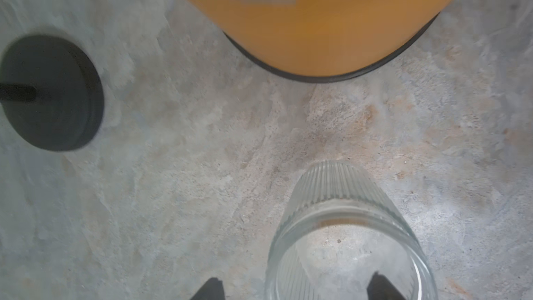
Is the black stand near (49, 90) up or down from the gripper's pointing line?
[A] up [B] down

A

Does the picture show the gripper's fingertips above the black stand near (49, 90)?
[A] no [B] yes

A

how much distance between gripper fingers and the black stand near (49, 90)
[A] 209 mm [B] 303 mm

B

